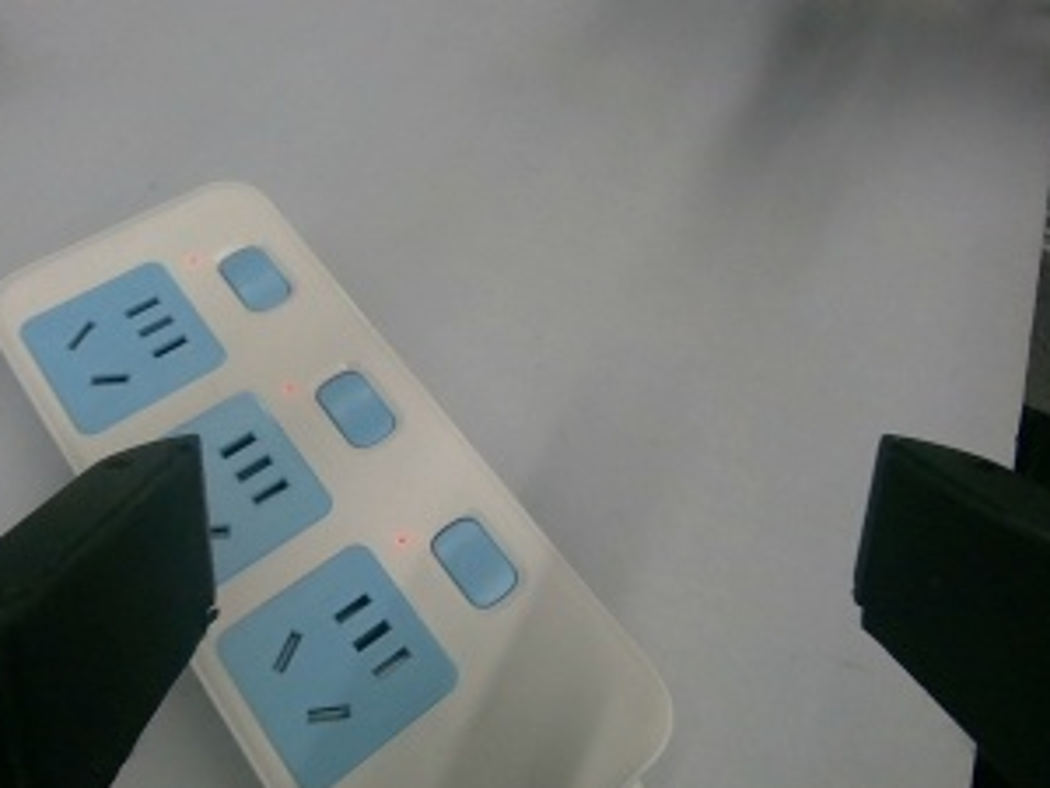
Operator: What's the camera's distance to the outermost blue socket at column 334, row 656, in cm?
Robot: It's roughly 14.2 cm from the lens.
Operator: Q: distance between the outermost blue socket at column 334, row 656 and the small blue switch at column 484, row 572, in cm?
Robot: It's about 3.3 cm.
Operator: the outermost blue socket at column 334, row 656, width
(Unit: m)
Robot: 0.034 m
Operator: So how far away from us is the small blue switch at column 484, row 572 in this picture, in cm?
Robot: Close to 15.2 cm.
